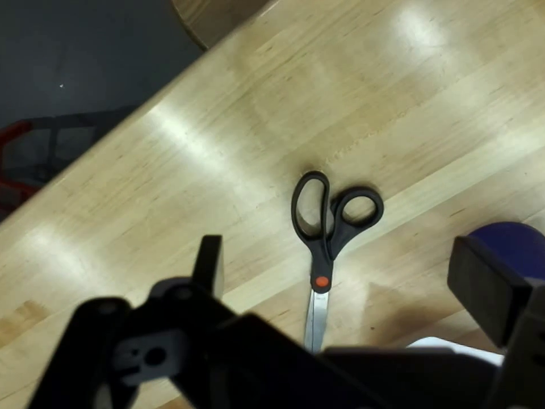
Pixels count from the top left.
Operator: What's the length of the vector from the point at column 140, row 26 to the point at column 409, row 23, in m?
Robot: My estimate is 1.172 m.
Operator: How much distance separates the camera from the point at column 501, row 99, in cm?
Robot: That's 30.9 cm.
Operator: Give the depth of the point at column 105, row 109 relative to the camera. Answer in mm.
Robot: 1399 mm from the camera.
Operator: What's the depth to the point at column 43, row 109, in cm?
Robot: I'd estimate 140.7 cm.
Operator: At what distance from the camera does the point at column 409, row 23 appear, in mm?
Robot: 293 mm from the camera.
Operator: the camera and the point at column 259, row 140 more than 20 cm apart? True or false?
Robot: true
